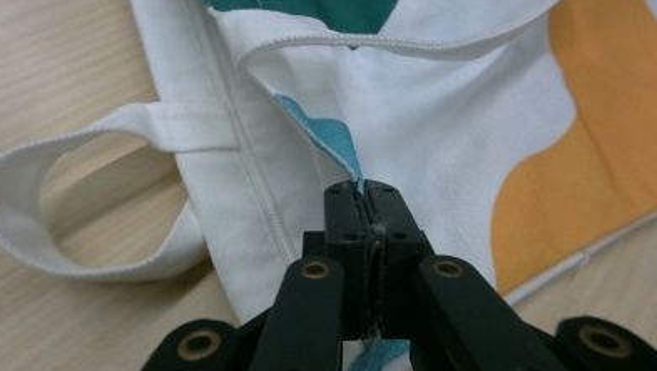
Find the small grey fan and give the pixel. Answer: Small grey fan not found
Work out how far the spot at pixel 239,122 is from the camera's viewpoint. Measure in inches. Number only. Answer: 6.1
What depth would a depth sensor at the camera report for the spot at pixel 47,194? Measure in inches. Number only. Answer: 6.0
